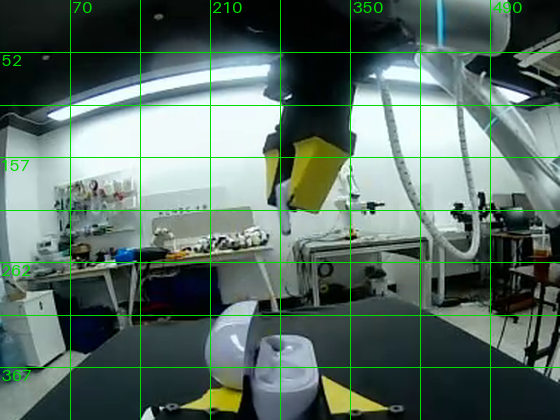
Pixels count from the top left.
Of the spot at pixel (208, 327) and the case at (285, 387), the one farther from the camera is the spot at pixel (208, 327).
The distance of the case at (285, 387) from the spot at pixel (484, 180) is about 4.03 m.
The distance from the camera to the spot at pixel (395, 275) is 3.17 m.
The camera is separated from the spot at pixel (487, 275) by 3.14 m.
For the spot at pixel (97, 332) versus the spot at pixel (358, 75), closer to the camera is the spot at pixel (358, 75).
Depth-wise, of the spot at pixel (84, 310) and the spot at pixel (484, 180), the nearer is the spot at pixel (84, 310).
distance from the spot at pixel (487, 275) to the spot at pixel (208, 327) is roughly 3.74 m
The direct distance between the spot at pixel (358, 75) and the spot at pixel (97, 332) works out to 2.98 m.
